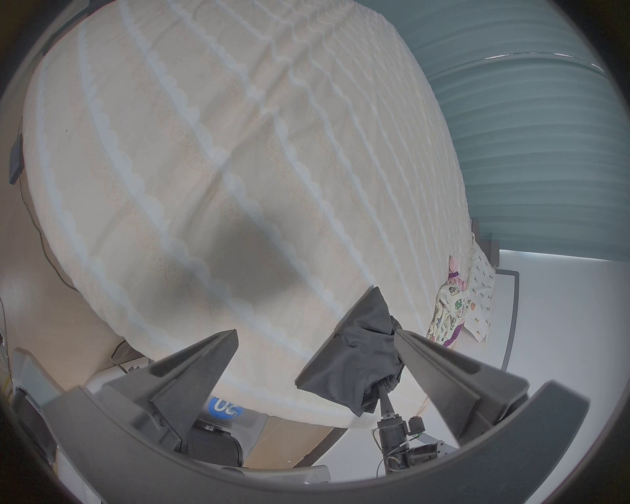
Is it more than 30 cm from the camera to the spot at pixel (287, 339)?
nope
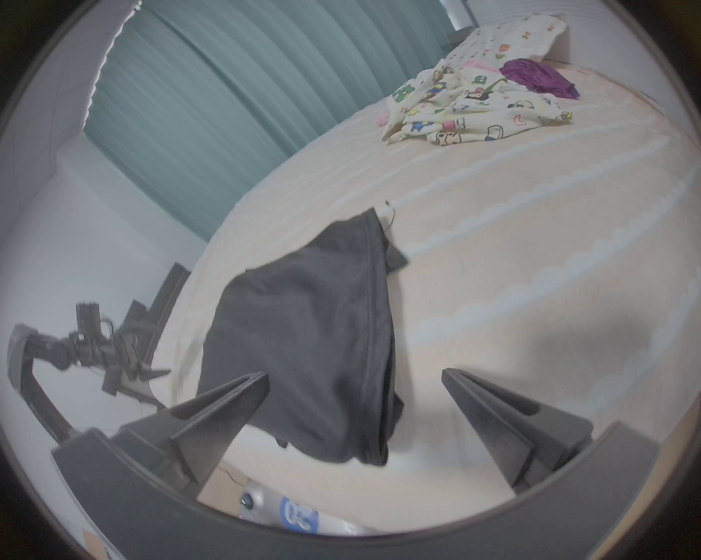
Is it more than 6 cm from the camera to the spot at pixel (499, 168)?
yep
